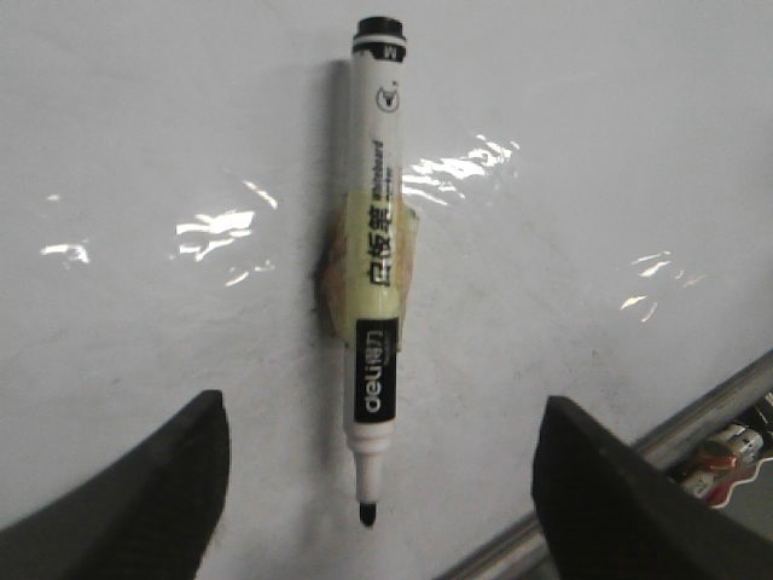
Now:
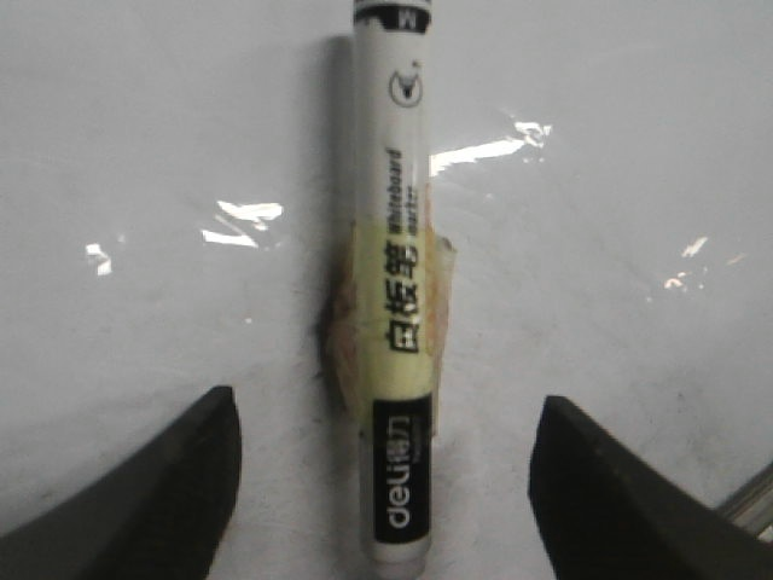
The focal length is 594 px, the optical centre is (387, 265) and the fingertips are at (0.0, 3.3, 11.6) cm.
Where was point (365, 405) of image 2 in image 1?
[350, 324]
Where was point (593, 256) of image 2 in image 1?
[526, 238]
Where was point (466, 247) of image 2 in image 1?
[427, 221]
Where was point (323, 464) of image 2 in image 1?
[314, 379]
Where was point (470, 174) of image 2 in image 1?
[434, 168]
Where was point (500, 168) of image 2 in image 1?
[457, 165]
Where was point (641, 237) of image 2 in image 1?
[565, 226]
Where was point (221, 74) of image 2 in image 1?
[253, 84]
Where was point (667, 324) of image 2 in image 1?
[584, 296]
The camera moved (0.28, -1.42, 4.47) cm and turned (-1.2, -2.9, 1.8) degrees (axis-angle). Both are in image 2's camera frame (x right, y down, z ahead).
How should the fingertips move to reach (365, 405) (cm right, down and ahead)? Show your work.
In image 1: (350, 324)
Lens distortion: small
Without the rotation = (350, 324) rotated by (1.2, 2.9, -1.8) degrees = (382, 312)
Disparity in y = 312 − 405 = -93 px
Pixels from centre = 312 − 265 = 47 px
Depth = (focal length × move down − pixels from centre × move ahead) / disparity = (594 × (-1.42) − 47 × 4.47) / (-93) = (-843.48 − 210.09) / (-93) = -1053.57 / (-93) = 11.3 cm
Right of the camera = (x − centre x) × depth / focal length = (365 − 387) × 11.3 / 594 = -0.4 cm
Down from the camera = (y − centre y) × depth / focal length = (405 − 265) × 11.3 / 594 = 2.7 cm
From the fingertips = (right, down, depth) − fingertips = (-0.4, 2.7, 11.3) − (0.0, 3.3, 11.6) = (-0.4, -0.6, -0.3) cm
Is that point where the fingertips would close? yes
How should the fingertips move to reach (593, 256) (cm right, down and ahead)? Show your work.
In image 1: (526, 238)
Lens distortion: small
Without the rotation = (526, 238) rotated by (1.2, 2.9, -1.8) degrees = (557, 220)
Disparity in x = 557 − 593 = -36 px
Pixels from centre = 557 − 387 = 170 px
Depth = (focal length × move right − pixels from centre × move ahead) / disparity = (594 × 0.28 − 170 × 4.47) / (-36) = (166.32 − 759.9) / (-36) = -593.58 / (-36) = 16.5 cm
Right of the camera = (x − centre x) × depth / focal length = (593 − 387) × 16.5 / 594 = 5.7 cm
Down from the camera = (y − centre y) × depth / focal length = (256 − 265) × 16.5 / 594 = -0.2 cm
From the fingertips = (right, down, depth) − fingertips = (5.7, -0.2, 16.5) − (0.0, 3.3, 11.6) = (5.7, -3.5, 4.9) cm
Is that point where the fingertips would close? no
